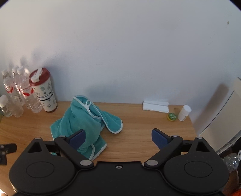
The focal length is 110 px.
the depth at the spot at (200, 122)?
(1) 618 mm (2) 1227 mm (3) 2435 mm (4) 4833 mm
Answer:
1
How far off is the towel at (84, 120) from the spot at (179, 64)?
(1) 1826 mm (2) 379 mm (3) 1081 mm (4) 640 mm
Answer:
2
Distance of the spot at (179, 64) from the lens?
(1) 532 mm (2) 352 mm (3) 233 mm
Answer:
2
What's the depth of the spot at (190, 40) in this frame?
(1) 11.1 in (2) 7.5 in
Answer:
1
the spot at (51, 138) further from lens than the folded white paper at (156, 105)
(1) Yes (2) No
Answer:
2
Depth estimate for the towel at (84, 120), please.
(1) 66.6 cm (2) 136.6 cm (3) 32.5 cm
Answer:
3
